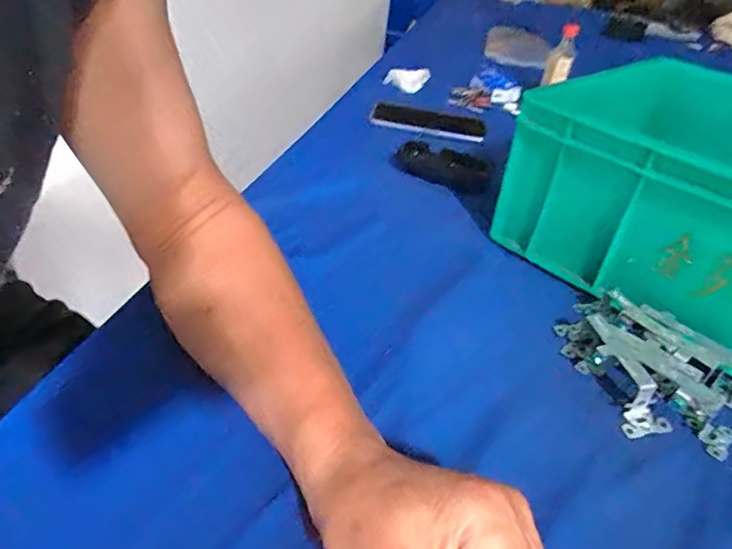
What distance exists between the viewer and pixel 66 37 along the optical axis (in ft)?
0.842

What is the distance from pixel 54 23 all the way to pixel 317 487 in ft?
0.823

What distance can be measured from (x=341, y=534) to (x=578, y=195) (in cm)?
34.4

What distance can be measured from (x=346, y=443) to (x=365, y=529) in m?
0.051

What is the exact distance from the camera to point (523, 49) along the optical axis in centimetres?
109.2

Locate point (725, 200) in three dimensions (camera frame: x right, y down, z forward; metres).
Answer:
(0.247, -0.051, 0.369)

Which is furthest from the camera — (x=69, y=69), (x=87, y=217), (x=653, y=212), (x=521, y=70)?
(x=521, y=70)

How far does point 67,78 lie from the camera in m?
0.266

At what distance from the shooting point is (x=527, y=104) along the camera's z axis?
452 mm

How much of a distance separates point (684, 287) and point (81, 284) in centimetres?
62.7

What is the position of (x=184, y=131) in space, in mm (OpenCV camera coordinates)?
(-113, -89, 334)

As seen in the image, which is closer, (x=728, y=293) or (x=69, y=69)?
(x=69, y=69)

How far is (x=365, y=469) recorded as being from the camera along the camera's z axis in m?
0.236

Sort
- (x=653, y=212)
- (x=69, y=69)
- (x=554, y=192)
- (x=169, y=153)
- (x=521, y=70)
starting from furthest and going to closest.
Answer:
1. (x=521, y=70)
2. (x=554, y=192)
3. (x=653, y=212)
4. (x=169, y=153)
5. (x=69, y=69)

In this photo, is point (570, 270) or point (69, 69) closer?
point (69, 69)

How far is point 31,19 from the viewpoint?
0.255m

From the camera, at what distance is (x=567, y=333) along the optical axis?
0.425 metres

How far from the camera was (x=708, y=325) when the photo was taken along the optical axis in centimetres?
41.0

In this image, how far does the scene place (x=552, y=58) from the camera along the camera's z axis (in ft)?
2.813

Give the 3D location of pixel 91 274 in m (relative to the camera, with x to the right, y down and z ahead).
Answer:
(-0.329, 0.001, 0.644)
